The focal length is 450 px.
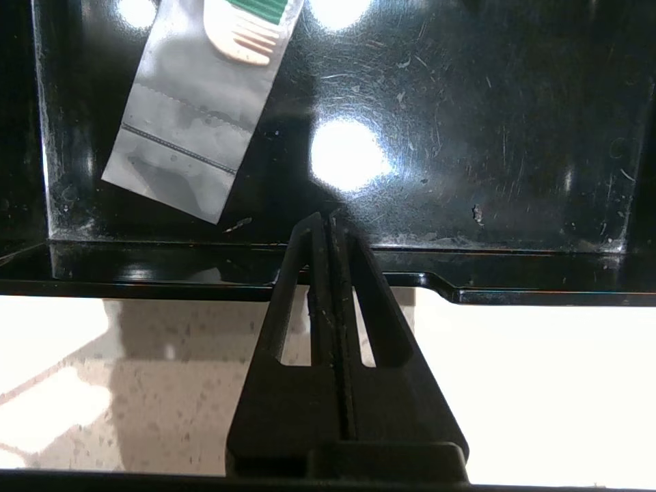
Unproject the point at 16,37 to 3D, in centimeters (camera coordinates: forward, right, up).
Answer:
(12.2, -9.0, 6.1)

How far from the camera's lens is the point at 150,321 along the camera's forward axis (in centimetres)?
15.8

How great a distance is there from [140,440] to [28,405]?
44mm

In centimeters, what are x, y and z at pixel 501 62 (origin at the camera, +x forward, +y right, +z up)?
(14.1, 5.3, 5.6)

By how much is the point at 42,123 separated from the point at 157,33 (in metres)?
0.046

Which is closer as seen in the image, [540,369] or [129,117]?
[129,117]

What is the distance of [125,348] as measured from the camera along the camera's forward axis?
159 millimetres

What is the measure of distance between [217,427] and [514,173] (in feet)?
0.460

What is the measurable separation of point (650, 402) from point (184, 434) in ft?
0.598

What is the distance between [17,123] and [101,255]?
4.6cm

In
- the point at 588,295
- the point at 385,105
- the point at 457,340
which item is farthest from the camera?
the point at 457,340

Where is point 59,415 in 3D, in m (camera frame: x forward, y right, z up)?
(0.160, -0.103, -0.065)

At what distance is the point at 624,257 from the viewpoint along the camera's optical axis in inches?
5.94

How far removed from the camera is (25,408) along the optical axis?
0.159 meters

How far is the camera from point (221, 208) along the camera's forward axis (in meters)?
0.144

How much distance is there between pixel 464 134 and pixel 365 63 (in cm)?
3.8

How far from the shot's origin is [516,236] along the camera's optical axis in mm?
155

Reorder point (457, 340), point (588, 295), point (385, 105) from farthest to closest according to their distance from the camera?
point (457, 340), point (385, 105), point (588, 295)

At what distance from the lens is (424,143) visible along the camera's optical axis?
0.481 ft

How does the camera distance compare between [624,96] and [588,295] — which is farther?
[624,96]

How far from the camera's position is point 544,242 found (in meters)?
0.157

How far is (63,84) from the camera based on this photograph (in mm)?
131

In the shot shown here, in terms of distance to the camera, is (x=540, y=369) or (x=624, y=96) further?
(x=540, y=369)
